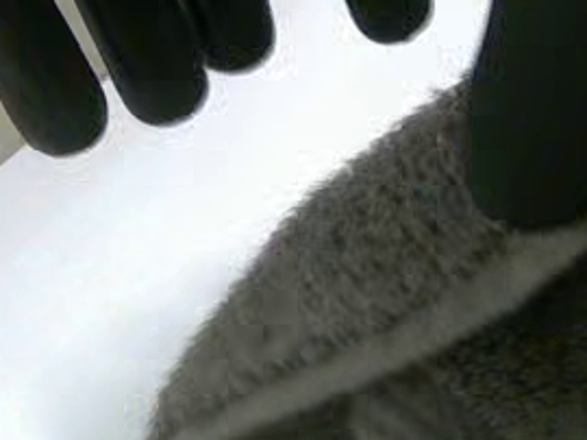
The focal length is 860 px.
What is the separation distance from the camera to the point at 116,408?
0.319 meters

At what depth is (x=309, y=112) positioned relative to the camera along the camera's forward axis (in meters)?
0.417

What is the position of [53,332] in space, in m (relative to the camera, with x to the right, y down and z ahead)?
(-0.104, 0.048, 0.375)

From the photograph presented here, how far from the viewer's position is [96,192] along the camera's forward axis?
45.5cm

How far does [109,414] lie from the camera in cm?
31.7

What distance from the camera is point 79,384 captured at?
33.9cm

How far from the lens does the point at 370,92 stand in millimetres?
403

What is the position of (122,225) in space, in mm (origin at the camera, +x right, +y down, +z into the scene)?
(-83, 2, 417)

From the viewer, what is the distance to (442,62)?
15.66 inches

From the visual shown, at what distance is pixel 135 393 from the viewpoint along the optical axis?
32.0 centimetres

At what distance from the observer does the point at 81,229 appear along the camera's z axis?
43.2 centimetres
